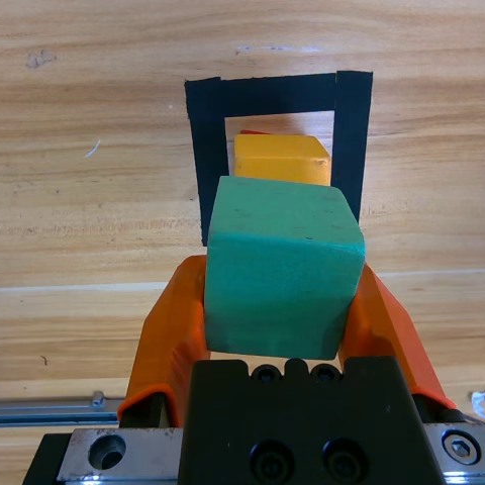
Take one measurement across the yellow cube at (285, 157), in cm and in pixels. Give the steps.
Actual size ≈ 3.8 cm
Opposite edges: (236, 152), (330, 162)
Apparent size = √((330 − 236)² + (162 − 152)²) = 95 px
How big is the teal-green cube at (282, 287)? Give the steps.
Actual size ≈ 5.5 cm
Opposite edges: (276, 355), (292, 182)
Apparent size = √((292 − 276)² + (355 − 182)²) = 174 px
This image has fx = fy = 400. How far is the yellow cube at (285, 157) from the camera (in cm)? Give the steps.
Depth = focal length × actual size / apparent size = 400 × 3.8 / 95 = 16.0 cm
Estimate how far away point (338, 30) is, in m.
0.205
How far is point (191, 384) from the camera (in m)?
0.076
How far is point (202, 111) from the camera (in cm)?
22.5
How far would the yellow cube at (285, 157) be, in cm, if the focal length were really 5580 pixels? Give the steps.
Depth = focal length × actual size / apparent size = 5580 × 3.8 / 95 = 223.2 cm
